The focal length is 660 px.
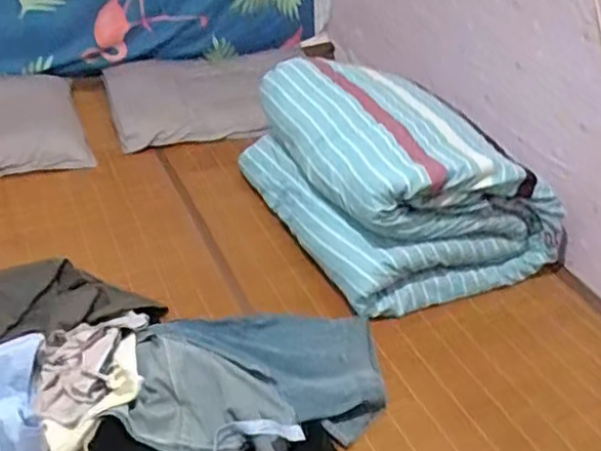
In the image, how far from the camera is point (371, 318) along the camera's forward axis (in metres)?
1.390

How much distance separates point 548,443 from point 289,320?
0.537 metres

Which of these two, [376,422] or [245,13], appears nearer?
[376,422]

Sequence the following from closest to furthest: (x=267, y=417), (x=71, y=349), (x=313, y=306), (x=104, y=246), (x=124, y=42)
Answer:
(x=267, y=417) → (x=71, y=349) → (x=313, y=306) → (x=104, y=246) → (x=124, y=42)

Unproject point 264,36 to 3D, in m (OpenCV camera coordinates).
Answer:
(-0.129, -0.679, 2.383)

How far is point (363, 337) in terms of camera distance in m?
1.360

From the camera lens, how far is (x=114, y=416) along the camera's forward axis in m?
1.001

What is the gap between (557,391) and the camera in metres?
1.326

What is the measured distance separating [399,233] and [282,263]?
38.4 centimetres

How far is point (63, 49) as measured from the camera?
213.4cm

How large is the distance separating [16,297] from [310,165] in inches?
28.35

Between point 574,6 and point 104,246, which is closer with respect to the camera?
point 574,6

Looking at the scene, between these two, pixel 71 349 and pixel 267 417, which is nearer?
pixel 267 417

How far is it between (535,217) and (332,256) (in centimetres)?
46.2

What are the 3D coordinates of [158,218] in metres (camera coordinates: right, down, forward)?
(-0.389, -0.018, 1.804)

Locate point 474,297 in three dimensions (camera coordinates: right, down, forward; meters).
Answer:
(0.385, 0.160, 1.487)

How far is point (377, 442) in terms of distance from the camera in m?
1.156

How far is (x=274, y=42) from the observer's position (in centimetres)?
241.5

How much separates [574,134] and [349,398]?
2.687 ft

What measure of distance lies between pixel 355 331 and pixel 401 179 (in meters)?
0.323

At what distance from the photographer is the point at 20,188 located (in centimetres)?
175.3

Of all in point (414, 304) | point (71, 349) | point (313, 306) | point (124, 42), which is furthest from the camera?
point (124, 42)

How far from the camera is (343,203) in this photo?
1462 millimetres
